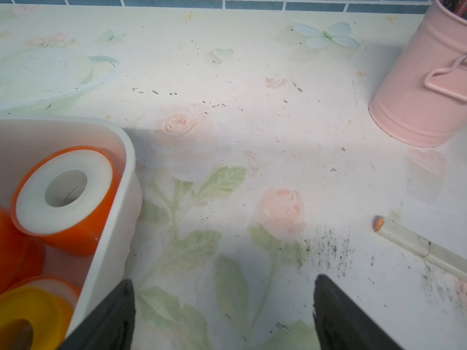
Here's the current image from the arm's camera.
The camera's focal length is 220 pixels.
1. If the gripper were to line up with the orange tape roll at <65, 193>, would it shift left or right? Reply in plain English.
To reach the orange tape roll at <65, 193>, the hand has to go left.
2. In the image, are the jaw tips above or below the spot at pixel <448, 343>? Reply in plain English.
The jaw tips appear above the spot at pixel <448, 343> in the image.
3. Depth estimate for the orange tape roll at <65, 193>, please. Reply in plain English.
From the look of it, the orange tape roll at <65, 193> is 18.6 centimetres from the camera.
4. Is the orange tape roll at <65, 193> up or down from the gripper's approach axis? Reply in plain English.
In the gripper's frame, the vertical direction toward the orange tape roll at <65, 193> is down.
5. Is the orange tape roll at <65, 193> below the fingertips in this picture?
No.
